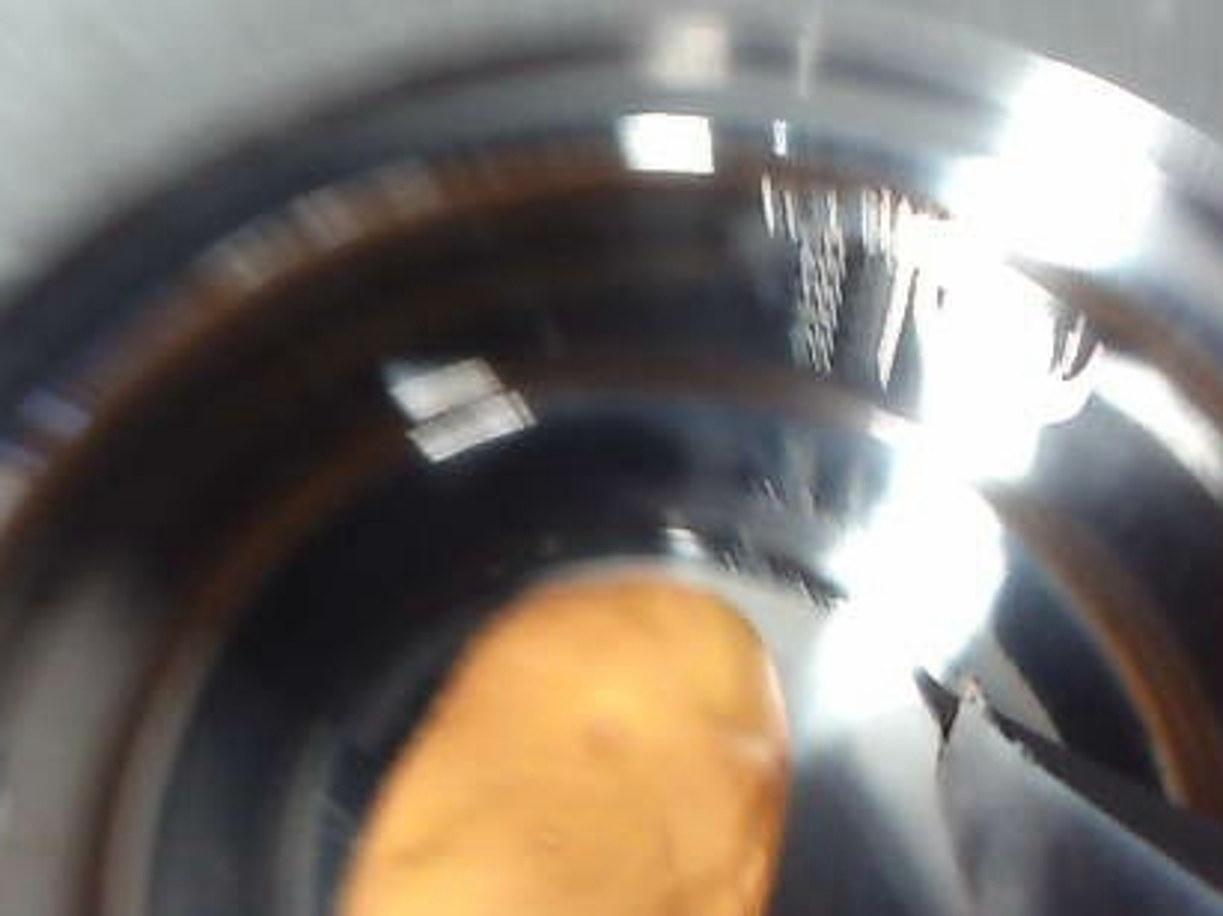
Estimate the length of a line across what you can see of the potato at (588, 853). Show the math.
Actual size ≈ 5.6 cm
Edges: (382, 791), (763, 907)
Size in pixels = √((763 - 382)² + (907 - 791)²) = 398 px
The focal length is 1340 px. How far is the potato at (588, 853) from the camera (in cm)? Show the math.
Depth = focal length · actual size / size in pixels = 1340 · 5.6 / 398 = 18.9 cm
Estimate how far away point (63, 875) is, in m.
0.21
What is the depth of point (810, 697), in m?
0.24
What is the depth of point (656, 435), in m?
0.24
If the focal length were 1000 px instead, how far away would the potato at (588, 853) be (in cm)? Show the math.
Depth = focal length · actual size / size in pixels = 1000 · 5.6 / 398 = 14.1 cm
